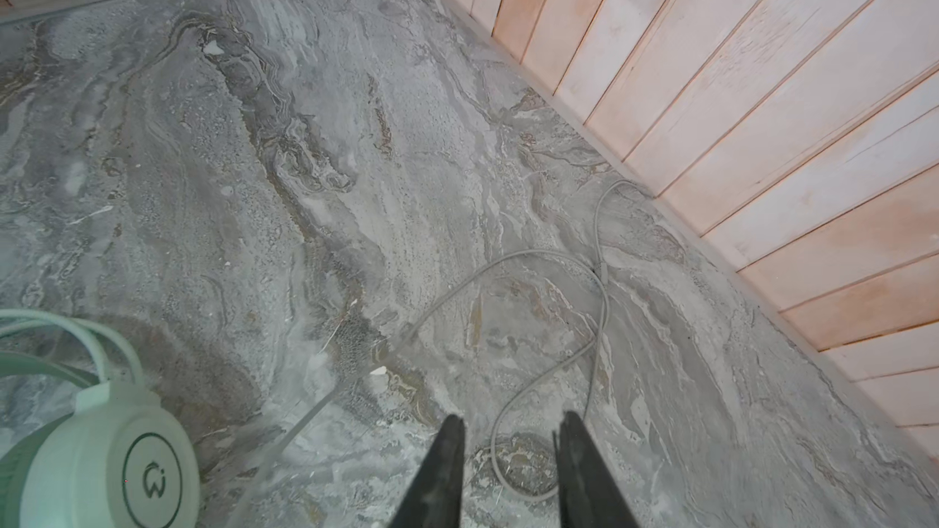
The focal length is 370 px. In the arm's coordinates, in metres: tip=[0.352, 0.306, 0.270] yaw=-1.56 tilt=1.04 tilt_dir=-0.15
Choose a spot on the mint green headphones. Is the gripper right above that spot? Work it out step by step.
Mint green headphones: at (98, 478)
Spot straight below the gripper: (422, 455)
Gap right in the picture ≈ -0.163 m
Gap up in the picture ≈ -0.012 m
Picture right, in the arm's axes = (cos(yaw), sin(yaw)) = (cos(-1.56), sin(-1.56)) = (0.011, -1.000)
Picture up, in the arm's axes = (-sin(yaw), cos(yaw)) = (1.000, 0.011)
Move = gap right × picture right + gap up × picture up = -0.163 × (0.011, -1.000) + (-0.012) × (1.000, 0.011) = (-0.014, 0.163) m
New position = tip + move = (0.352, 0.306) + (-0.014, 0.163) = (0.338, 0.469) m
Length of the move = √((-0.014)² + 0.163²) = 0.164 m
Lined up (within 0.02 m)? 0.164 ≥ 0.02, so no
